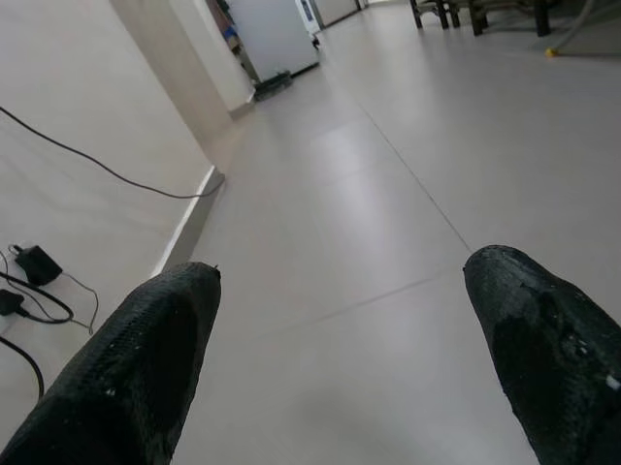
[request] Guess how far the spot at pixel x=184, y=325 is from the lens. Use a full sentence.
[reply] The spot at pixel x=184, y=325 is at a depth of 7.6 cm.
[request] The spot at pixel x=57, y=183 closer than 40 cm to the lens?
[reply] Nope
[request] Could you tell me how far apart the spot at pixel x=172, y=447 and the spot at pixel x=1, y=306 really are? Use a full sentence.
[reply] The vector from the spot at pixel x=172, y=447 to the spot at pixel x=1, y=306 has a length of 80.2 cm.
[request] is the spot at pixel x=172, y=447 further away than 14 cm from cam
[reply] Nope
